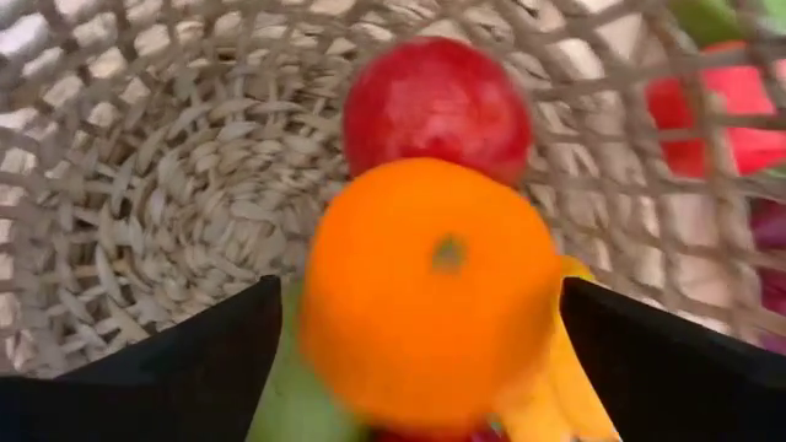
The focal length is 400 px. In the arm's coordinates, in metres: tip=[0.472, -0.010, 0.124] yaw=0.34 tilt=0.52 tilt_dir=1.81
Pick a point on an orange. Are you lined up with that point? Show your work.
Orange: pixel (430, 289)
Spot straight below the gripper: (427, 290)
Gap right in the picture ≈ 0.000 m
Gap up in the picture ≈ 0.000 m
Picture right, in the arm's axes = (cos(yaw), sin(yaw)) = (cos(0.34), sin(0.34)) = (0.943, 0.333)
Picture up, in the arm's axes = (-sin(yaw), cos(yaw)) = (-0.333, 0.943)
Move = gap right × picture right + gap up × picture up = 0.000 × (0.943, 0.333) + 0.000 × (-0.333, 0.943) = (0.000, 0.000) m
Goal = tip + move = (0.472, -0.010) + (0.000, 0.000) = (0.472, -0.010) m
Length of the move = √(0.000² + 0.000²) = 0.000 m
Lined up (within 0.02 m)? 0.000 < 0.02, so yes
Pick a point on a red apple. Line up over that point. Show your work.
Red apple: pixel (436, 104)
Spot straight below the gripper: (427, 290)
Gap right in the picture ≈ 0.008 m
Gap up in the picture ≈ 0.066 m
Picture right, in the arm's axes = (cos(yaw), sin(yaw)) = (cos(0.34), sin(0.34)) = (0.943, 0.333)
Picture up, in the arm's axes = (-sin(yaw), cos(yaw)) = (-0.333, 0.943)
Move = gap right × picture right + gap up × picture up = 0.008 × (0.943, 0.333) + 0.066 × (-0.333, 0.943) = (-0.014, 0.065) m
Goal = tip + move = (0.472, -0.010) + (-0.014, 0.065) = (0.458, 0.055) m
Length of the move = √((-0.014)² + 0.065²) = 0.066 m
Already lined up (within 0.02 m)? 0.066 ≥ 0.02, so no
